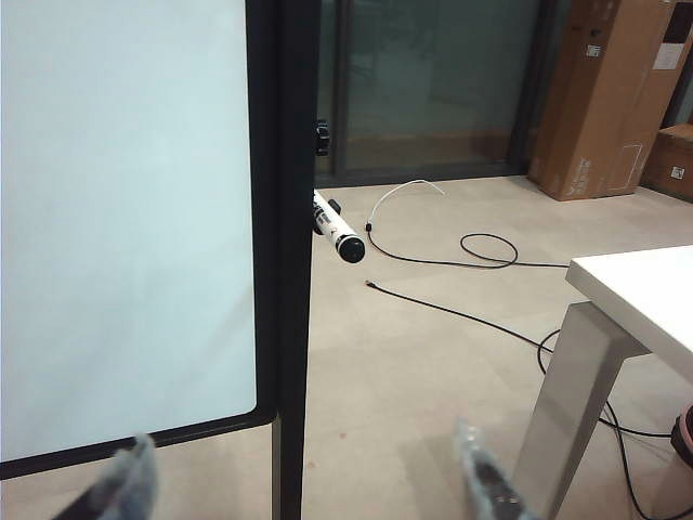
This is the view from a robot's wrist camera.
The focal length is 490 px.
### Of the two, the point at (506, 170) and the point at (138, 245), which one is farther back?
point at (506, 170)

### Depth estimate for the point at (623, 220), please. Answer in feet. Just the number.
8.5

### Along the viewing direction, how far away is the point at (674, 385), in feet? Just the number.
4.7

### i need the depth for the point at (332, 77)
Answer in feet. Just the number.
7.7

